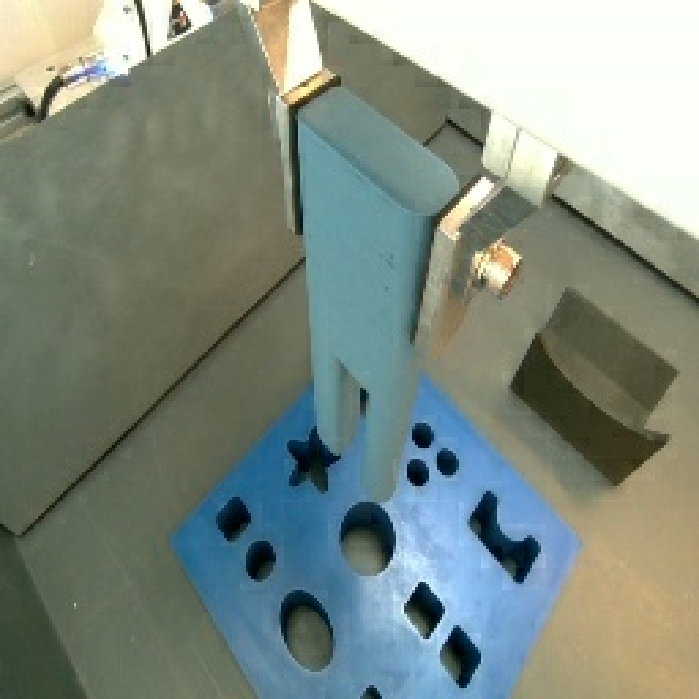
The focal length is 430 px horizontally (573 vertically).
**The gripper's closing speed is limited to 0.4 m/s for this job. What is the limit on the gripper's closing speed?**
The closing speed is limited to 0.4 m/s.

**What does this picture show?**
A gripper holds a blue-grey two-pronged piece above a blue board with variously shaped holes.

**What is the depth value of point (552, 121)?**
around 7.2 cm

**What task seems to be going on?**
Inserting a shaped peg into a board

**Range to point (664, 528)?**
around 39.0 cm

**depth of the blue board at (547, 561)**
around 32.9 cm

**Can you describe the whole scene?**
Two metal gripper fingers hold a blue-grey piece with two prongs over a blue board cut with round, square, star and other shaped holes. A dark block with a curved hollow sits on the grey surface to the right. Grey panels stand around the work area.

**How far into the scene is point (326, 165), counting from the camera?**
around 13.2 cm

